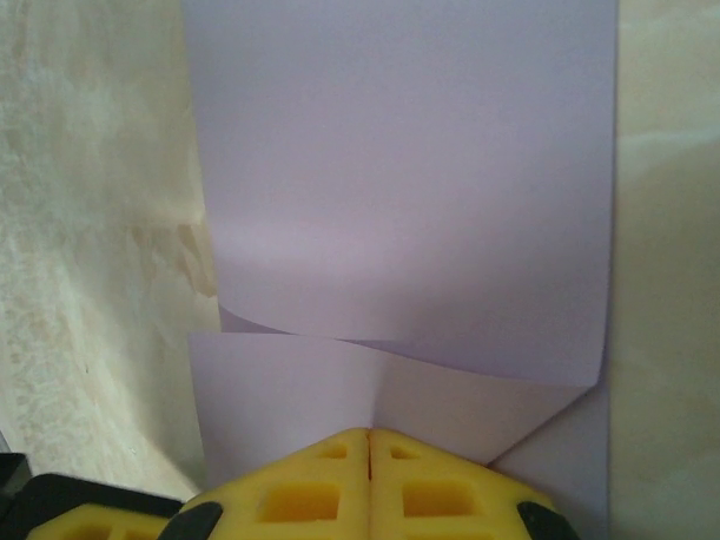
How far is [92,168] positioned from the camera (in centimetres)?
18.5

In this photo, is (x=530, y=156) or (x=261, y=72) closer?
(x=530, y=156)

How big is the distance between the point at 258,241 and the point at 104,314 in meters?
0.128

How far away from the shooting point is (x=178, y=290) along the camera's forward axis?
0.483ft

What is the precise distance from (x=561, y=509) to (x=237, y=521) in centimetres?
4.7

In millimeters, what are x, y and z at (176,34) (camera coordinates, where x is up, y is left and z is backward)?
(63, 49, -125)

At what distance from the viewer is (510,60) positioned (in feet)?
0.211

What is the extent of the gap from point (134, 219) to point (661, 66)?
6.25 inches

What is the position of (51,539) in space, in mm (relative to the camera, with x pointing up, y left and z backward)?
(-60, 69, -102)

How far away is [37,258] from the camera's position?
27.2cm

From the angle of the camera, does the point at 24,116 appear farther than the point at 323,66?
Yes

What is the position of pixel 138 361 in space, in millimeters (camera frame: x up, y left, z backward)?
(-36, 87, -182)

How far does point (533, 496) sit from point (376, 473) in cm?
2.3

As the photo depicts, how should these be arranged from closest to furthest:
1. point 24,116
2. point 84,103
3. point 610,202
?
point 610,202 < point 84,103 < point 24,116

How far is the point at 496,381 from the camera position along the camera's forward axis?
0.073 meters

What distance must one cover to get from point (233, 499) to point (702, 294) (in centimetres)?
6.6

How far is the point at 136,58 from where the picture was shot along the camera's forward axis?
14.4 centimetres

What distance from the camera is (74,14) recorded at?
0.571 feet

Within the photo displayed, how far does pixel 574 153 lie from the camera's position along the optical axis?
60 mm

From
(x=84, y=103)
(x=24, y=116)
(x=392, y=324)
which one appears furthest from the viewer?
(x=24, y=116)

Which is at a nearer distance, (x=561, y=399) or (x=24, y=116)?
(x=561, y=399)

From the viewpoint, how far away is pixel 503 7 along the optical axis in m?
0.064

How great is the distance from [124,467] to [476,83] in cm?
23.1
